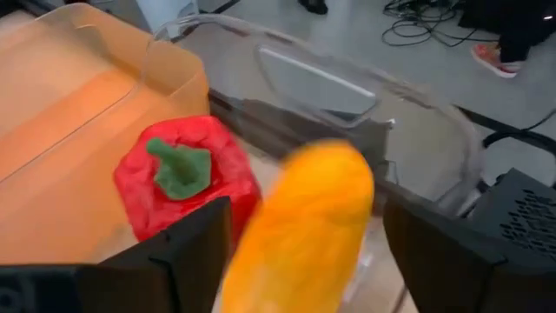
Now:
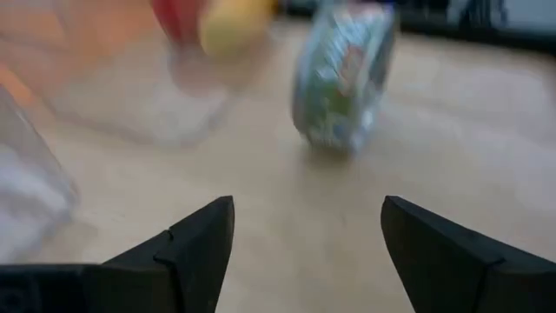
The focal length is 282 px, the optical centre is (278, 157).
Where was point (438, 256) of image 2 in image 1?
on the gripper
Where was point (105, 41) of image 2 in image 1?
[73, 241]
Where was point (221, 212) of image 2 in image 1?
on the gripper
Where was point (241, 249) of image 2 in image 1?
out of view
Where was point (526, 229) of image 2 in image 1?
out of view
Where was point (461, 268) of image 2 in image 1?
on the gripper
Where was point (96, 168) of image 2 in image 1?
out of view
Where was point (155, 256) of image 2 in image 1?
on the gripper
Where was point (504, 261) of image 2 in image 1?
on the gripper
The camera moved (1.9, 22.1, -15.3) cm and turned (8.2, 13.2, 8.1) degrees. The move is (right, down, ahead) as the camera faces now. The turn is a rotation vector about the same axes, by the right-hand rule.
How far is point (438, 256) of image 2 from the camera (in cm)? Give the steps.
Same point in image 1: it moves with the camera, so can't triangulate
Depth ~ 7.2 cm
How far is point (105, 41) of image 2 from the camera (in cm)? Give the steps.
Same point in image 1: (73, 241)
Lens distortion: small
Corrected for the turn = (73, 241) rotated by (-8.2, -13.2, -8.1) degrees = (-48, 358)
Parallax in y = 358 - 41 = 317 px
Pixels from centre = 358 - 157 = 201 px
Depth = (focal length * move down - pixels from centre * move ahead) / parallax = (282 * 22.1 - 201 * (-15.3)) / 317 = (6232.2 - (-3075.3)) / 317 = 9307.5 / 317 = 29.4 cm
